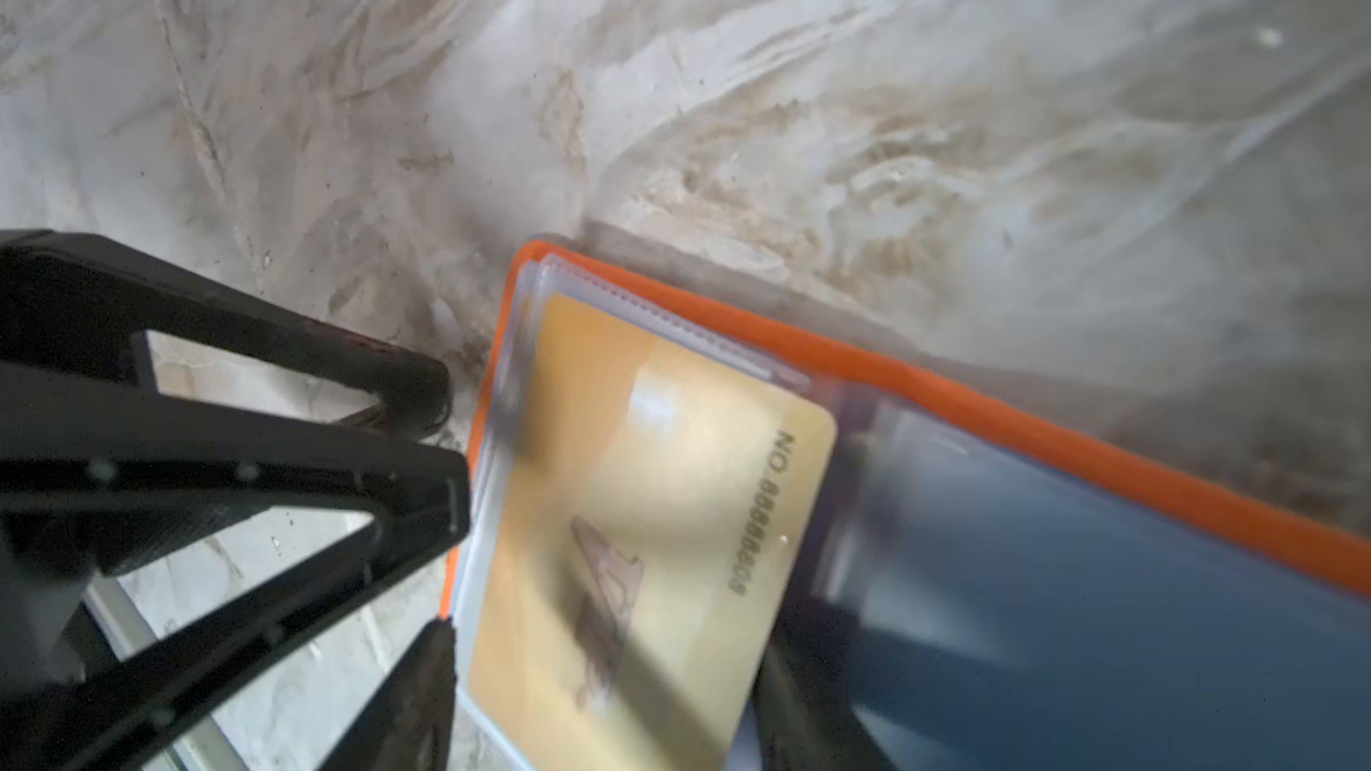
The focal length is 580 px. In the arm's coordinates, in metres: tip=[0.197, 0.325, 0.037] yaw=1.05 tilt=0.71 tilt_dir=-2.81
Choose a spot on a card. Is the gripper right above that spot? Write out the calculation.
Card: pixel (649, 506)
Going straight down, the gripper lands at: (618, 634)
Gap right in the picture ≈ 0.007 m
Gap up in the picture ≈ 0.022 m
Picture right, in the arm's axes = (cos(yaw), sin(yaw)) = (cos(1.05), sin(1.05)) = (0.498, 0.867)
Picture up, in the arm's axes = (-sin(yaw), cos(yaw)) = (-0.867, 0.498)
Move = gap right × picture right + gap up × picture up = 0.007 × (0.498, 0.867) + 0.022 × (-0.867, 0.498) = (-0.016, 0.017) m
New position = tip + move = (0.197, 0.325) + (-0.016, 0.017) = (0.181, 0.342) m
Length of the move = √((-0.016)² + 0.017²) = 0.023 m
Lined up (within 0.02 m)? 0.023 ≥ 0.02, so no
